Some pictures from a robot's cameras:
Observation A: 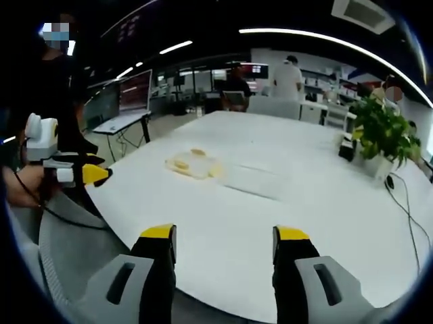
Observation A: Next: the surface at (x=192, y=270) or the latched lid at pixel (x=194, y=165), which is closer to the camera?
the surface at (x=192, y=270)
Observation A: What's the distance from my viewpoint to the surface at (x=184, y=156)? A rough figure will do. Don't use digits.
fifty-one centimetres
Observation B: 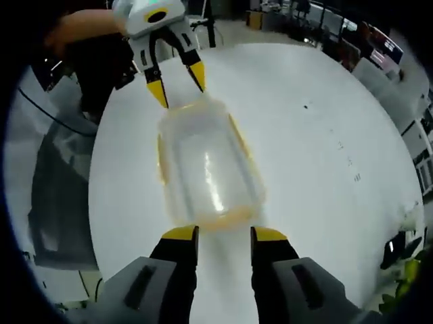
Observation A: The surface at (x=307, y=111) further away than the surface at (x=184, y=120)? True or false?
false
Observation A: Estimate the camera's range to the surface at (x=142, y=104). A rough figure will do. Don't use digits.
sixty-six centimetres
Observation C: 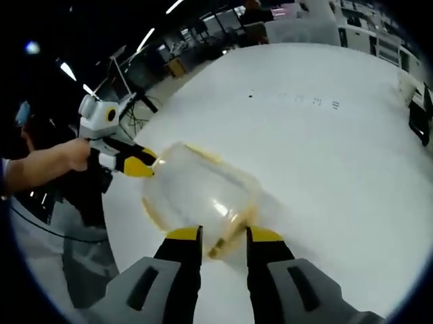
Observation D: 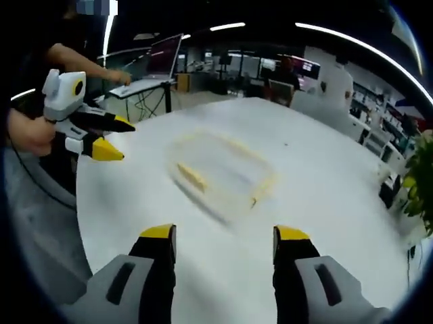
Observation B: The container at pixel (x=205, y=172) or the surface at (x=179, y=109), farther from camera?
the surface at (x=179, y=109)
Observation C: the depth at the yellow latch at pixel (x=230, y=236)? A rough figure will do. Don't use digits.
twelve centimetres
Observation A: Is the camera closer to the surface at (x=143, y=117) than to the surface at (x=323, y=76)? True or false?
true
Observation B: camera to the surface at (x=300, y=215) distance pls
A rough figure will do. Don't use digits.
nineteen centimetres
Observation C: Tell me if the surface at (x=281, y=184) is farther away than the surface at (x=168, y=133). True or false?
false
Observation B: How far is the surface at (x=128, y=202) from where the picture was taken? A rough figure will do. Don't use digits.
twenty-two centimetres
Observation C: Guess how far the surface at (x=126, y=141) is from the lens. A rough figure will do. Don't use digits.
twenty-three centimetres
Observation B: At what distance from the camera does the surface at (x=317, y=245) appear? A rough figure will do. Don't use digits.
seventeen centimetres
